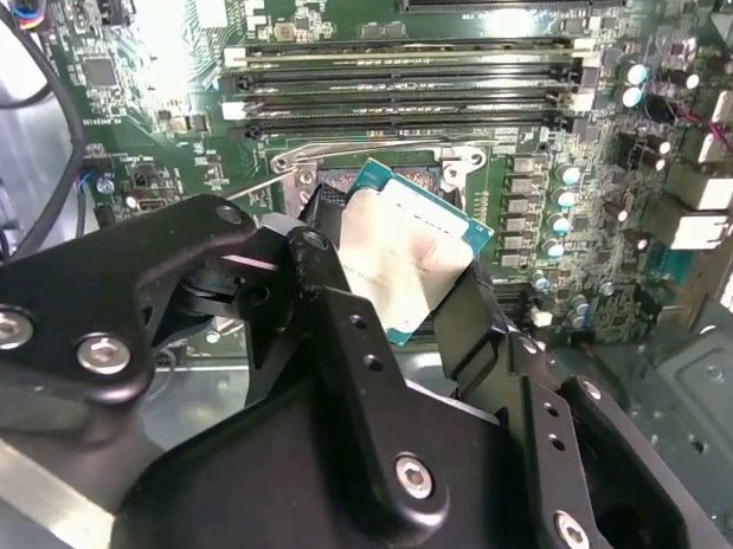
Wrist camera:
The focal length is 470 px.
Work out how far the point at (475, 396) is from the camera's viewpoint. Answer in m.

approx. 0.117 m

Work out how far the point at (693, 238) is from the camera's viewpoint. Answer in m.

approx. 0.218 m

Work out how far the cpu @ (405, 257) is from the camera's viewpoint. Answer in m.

approx. 0.147 m

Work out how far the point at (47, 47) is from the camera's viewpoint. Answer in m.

approx. 0.199 m

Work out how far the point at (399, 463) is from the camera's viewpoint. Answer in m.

approx. 0.066 m

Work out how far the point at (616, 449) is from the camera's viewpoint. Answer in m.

approx. 0.101 m

